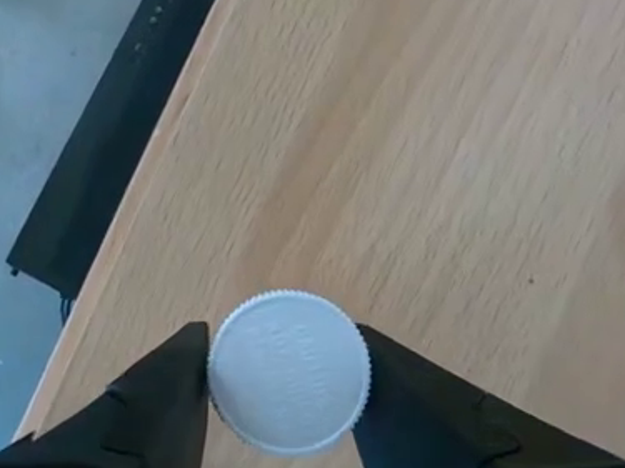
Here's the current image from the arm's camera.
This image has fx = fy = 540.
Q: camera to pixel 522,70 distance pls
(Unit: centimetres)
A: 15.1 centimeters.
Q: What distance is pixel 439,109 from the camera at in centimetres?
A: 14.9 centimeters.
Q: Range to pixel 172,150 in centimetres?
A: 14.4 centimeters.
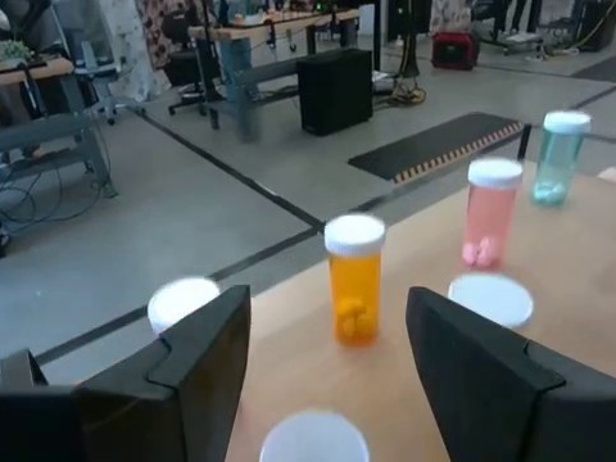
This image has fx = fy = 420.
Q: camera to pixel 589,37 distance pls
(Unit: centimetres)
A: 462.0 centimeters.
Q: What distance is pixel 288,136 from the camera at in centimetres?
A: 330.3 centimeters.
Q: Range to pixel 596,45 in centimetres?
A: 471.0 centimeters.
